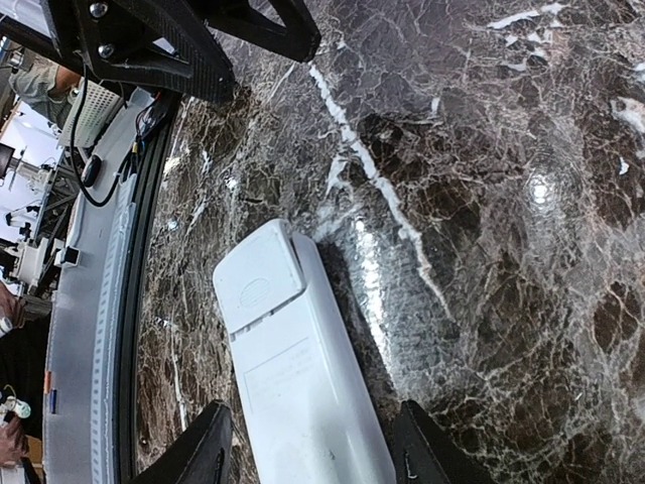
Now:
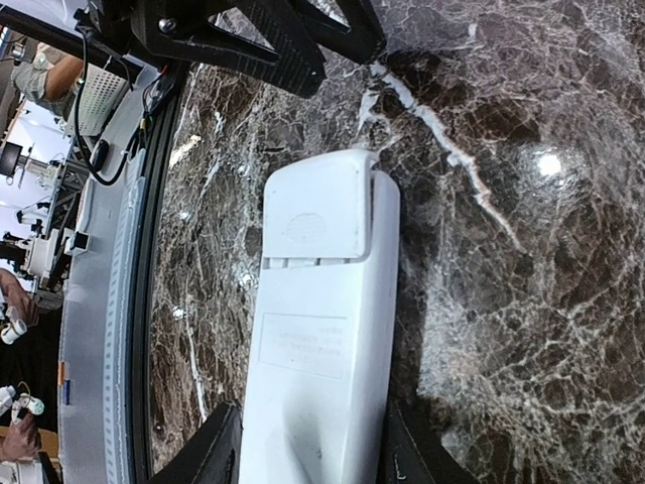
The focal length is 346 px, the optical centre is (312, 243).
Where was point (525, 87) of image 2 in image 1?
[474, 169]
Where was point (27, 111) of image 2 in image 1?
[21, 113]
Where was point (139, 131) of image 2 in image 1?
[131, 154]
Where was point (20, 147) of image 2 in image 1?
[12, 149]
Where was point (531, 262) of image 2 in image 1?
[458, 331]
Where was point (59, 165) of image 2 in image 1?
[51, 170]
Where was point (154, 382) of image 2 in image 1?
[141, 400]
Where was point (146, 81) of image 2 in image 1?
[140, 101]
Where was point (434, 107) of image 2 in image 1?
[393, 180]
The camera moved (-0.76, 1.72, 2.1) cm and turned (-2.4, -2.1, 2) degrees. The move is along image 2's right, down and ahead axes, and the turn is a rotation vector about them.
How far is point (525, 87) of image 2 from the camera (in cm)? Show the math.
In image 1: (474, 169)
Lens distortion: too large to triangulate
Estimated depth: about 9.1 cm
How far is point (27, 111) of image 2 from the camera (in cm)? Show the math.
In image 1: (21, 113)
Lens distortion: too large to triangulate
Estimated depth: about 261.1 cm
